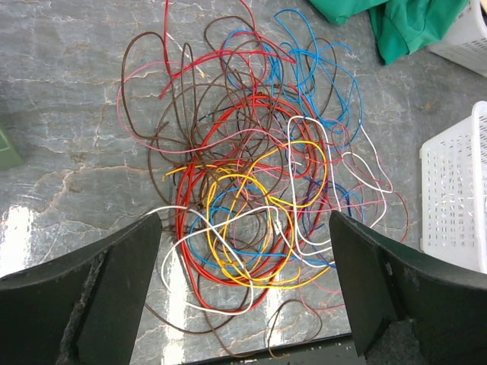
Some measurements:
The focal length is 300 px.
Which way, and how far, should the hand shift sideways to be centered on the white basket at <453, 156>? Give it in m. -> 0.310 m right
